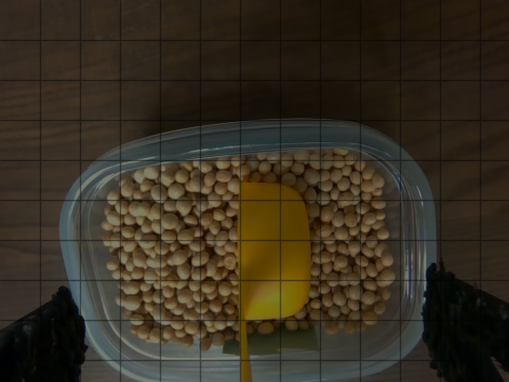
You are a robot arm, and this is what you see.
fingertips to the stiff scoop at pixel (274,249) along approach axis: 52 millimeters
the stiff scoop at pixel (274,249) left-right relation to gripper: right
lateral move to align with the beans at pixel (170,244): left: 34 millimeters
